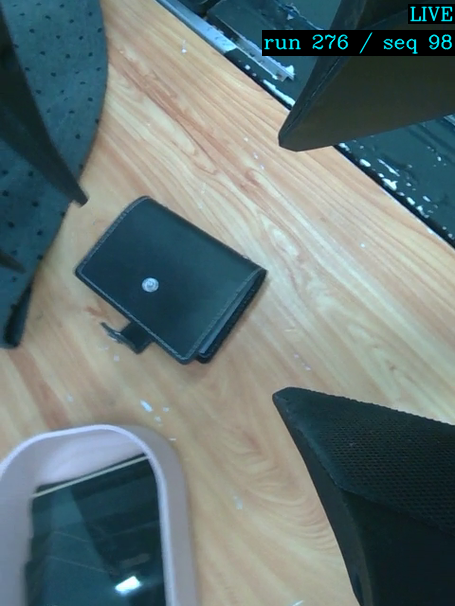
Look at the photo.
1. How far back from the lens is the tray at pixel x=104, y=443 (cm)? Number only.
26
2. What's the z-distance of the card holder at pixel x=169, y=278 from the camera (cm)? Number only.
26
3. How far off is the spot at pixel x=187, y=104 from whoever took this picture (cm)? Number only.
32
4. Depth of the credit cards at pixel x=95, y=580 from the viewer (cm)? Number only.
23
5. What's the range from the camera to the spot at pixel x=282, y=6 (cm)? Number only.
32
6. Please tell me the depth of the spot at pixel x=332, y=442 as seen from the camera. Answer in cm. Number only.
11
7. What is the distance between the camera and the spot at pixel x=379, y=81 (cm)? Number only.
9
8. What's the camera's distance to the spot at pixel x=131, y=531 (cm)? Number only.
23
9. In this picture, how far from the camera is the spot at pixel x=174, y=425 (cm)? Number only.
26
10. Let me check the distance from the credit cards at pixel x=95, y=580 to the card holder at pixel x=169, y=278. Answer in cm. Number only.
17
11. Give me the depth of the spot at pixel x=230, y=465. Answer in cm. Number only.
25
